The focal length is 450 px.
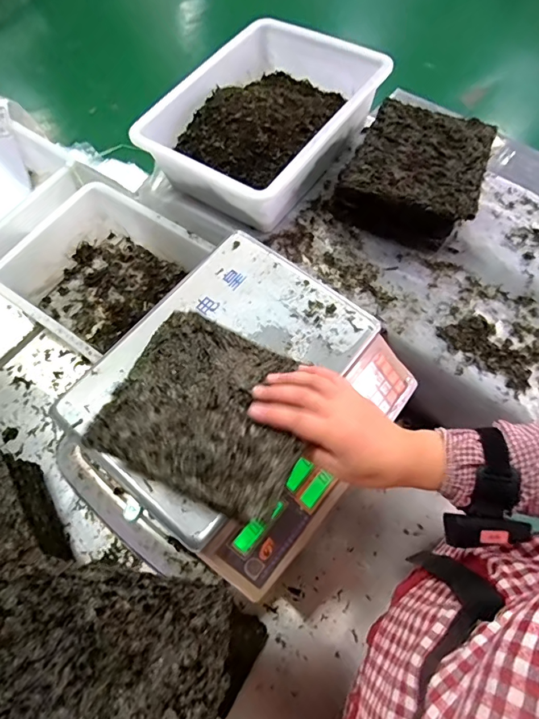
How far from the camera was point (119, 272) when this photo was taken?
2.916 ft

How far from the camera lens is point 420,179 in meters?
0.644

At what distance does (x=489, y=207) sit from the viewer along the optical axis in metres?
0.721

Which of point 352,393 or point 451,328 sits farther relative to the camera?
point 451,328

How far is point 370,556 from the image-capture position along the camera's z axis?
0.673 m

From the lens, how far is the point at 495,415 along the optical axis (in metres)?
0.616

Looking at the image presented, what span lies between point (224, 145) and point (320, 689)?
793mm

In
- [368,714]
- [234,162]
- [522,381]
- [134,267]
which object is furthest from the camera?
[134,267]

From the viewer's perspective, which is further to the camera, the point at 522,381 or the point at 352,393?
the point at 522,381

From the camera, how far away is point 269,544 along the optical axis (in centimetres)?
50.4

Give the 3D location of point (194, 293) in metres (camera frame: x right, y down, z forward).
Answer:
(-0.092, -0.081, 0.558)

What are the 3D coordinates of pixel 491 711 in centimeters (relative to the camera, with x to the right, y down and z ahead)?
(11.2, 17.7, 22.9)

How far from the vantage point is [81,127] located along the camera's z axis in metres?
1.895

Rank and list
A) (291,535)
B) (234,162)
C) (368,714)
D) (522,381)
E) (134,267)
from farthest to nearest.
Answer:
(134,267) → (234,162) → (522,381) → (291,535) → (368,714)

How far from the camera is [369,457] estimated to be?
403mm

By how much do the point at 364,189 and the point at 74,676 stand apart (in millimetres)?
621

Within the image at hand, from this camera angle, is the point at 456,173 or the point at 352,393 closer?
the point at 352,393

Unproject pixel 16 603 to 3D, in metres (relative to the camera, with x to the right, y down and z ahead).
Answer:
(-0.183, 0.176, 0.328)

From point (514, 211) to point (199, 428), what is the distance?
0.616 m

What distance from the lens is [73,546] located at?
68.8cm

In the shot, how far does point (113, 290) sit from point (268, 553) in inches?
23.13

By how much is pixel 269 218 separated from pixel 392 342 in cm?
26.0

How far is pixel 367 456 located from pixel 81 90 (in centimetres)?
254.9
